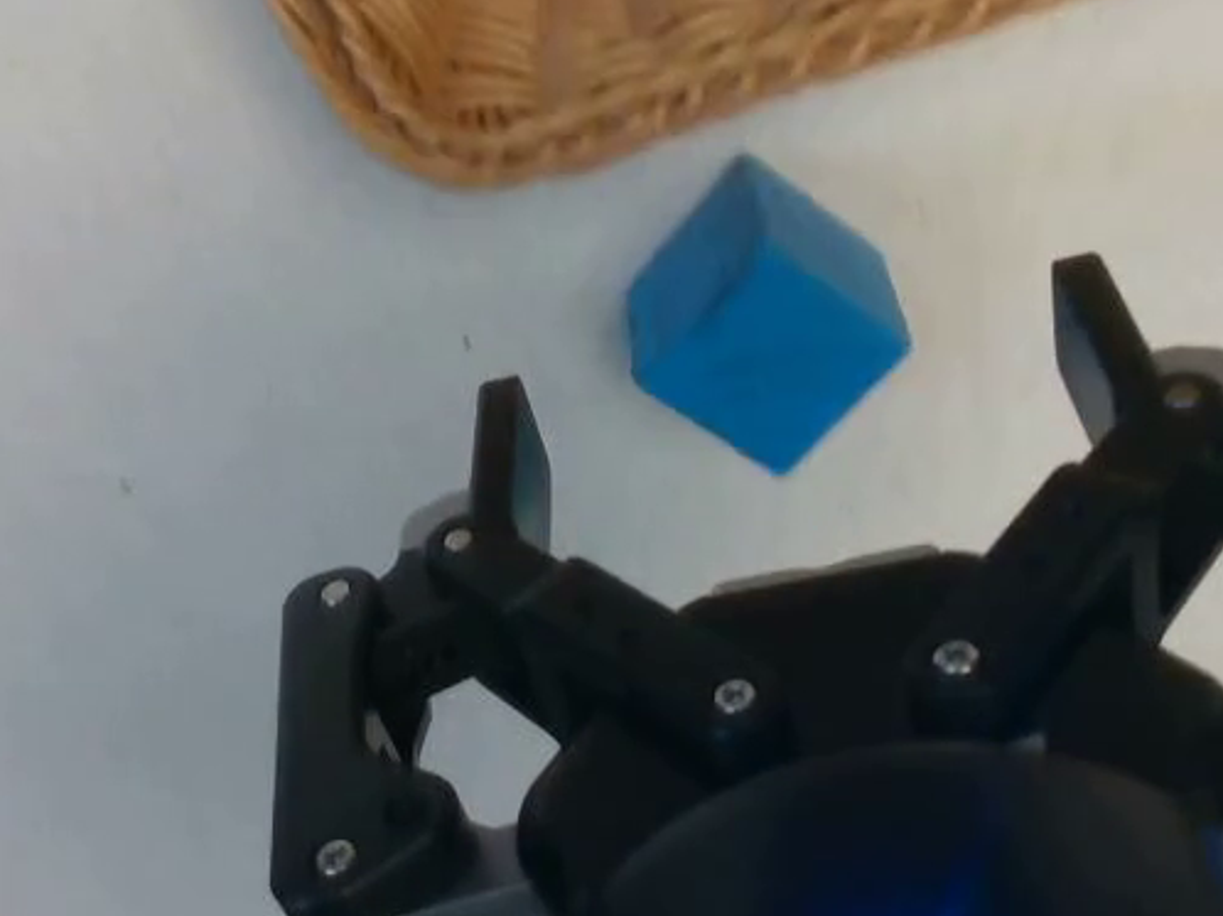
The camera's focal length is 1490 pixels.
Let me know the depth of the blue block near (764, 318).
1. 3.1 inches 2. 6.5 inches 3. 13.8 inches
3. 13.8 inches
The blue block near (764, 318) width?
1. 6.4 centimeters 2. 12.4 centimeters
1. 6.4 centimeters
